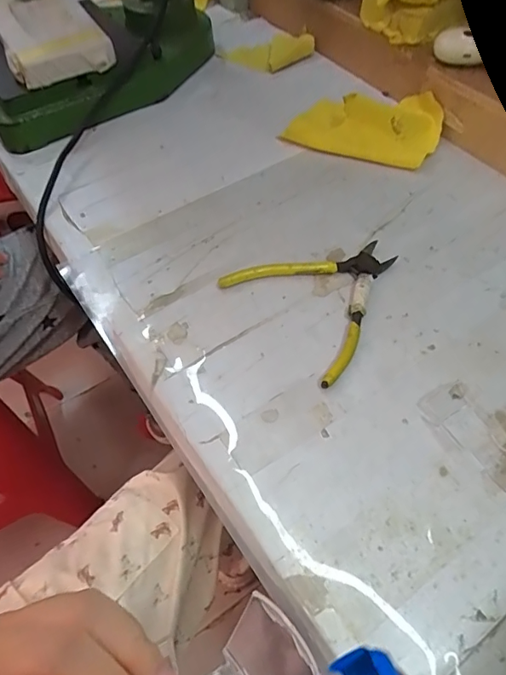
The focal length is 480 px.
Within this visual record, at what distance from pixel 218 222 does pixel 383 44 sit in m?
0.333

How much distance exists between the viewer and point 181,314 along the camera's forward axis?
15.87 inches

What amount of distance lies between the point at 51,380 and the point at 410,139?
0.970 meters

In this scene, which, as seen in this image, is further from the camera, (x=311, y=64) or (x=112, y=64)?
(x=311, y=64)

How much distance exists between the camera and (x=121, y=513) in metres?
0.507

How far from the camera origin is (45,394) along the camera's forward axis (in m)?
1.176

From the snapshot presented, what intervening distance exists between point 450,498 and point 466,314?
161mm

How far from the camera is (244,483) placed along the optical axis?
32.4cm

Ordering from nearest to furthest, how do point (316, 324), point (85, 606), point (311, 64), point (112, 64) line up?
point (85, 606)
point (316, 324)
point (112, 64)
point (311, 64)

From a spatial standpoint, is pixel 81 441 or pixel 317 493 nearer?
pixel 317 493

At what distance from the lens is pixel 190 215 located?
471mm

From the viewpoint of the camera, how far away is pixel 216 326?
1.288 feet

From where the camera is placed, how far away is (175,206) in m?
0.478

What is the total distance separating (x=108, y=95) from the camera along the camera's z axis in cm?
55.2

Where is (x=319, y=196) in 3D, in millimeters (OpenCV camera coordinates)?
(67, -141, 481)

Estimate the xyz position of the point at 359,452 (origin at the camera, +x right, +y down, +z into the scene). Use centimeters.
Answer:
(7.4, 8.1, 33.6)

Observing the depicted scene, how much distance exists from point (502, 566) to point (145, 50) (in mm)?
630

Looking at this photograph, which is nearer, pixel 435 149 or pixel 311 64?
pixel 435 149

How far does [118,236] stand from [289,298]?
0.580 ft

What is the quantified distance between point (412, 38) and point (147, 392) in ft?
1.644

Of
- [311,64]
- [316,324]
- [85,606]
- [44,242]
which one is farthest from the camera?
[311,64]

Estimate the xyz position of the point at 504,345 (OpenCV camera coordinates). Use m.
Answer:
(0.199, 0.006, 0.380)

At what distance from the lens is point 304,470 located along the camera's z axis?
0.328 metres
